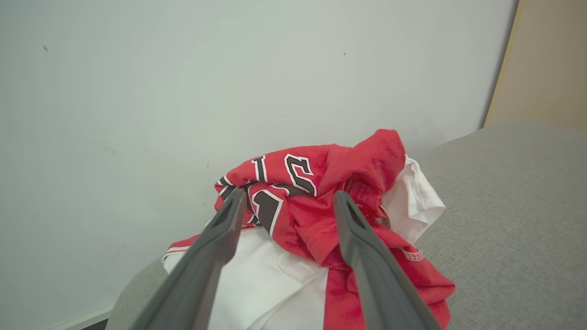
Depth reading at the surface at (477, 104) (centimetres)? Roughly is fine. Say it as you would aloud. eighty-four centimetres
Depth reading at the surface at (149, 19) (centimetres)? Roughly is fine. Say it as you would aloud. thirty-five centimetres
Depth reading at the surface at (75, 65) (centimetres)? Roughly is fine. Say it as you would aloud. thirty-three centimetres
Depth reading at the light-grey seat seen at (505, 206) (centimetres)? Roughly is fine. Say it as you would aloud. twenty-seven centimetres
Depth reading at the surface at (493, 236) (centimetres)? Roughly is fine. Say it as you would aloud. twenty-three centimetres
